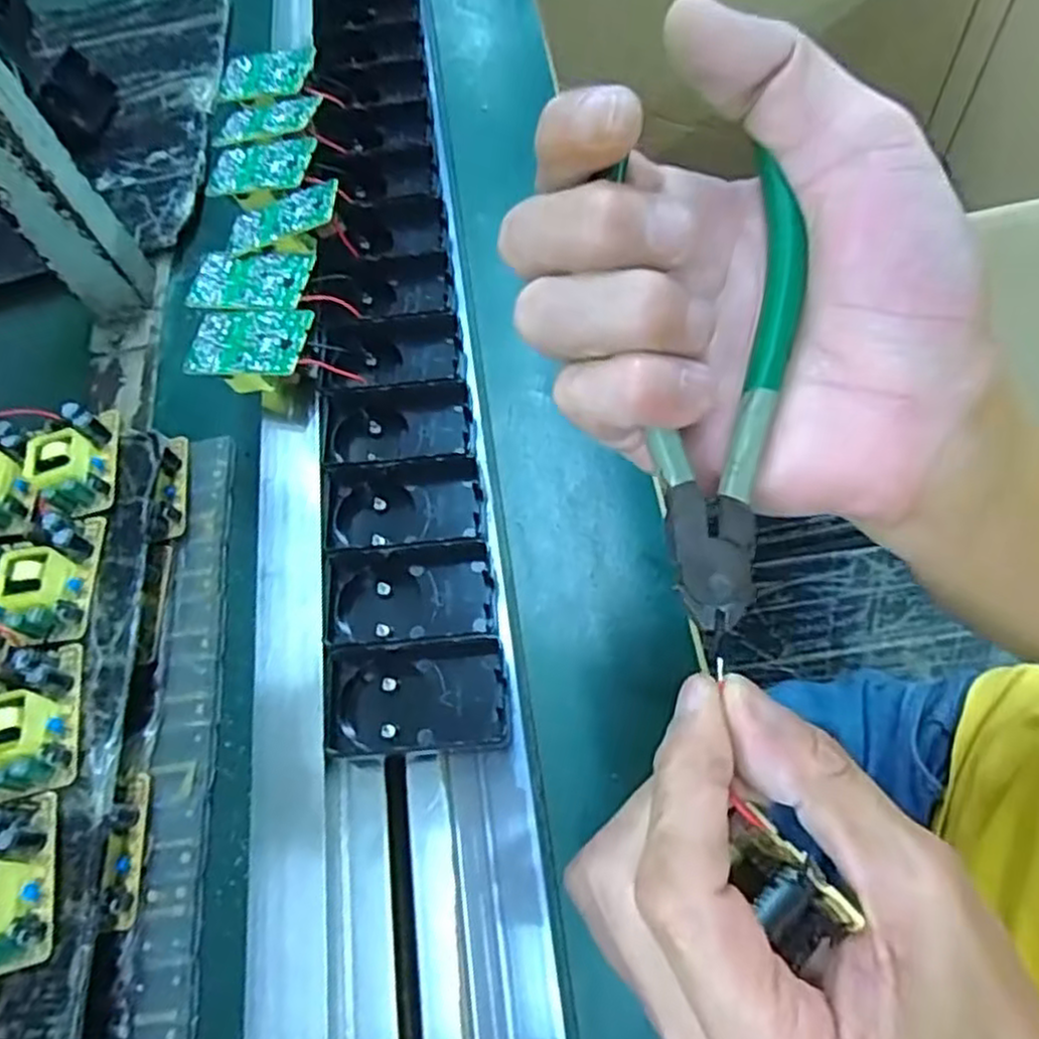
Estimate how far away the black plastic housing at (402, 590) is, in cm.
31.6
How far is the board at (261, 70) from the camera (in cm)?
45.4
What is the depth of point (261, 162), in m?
0.414
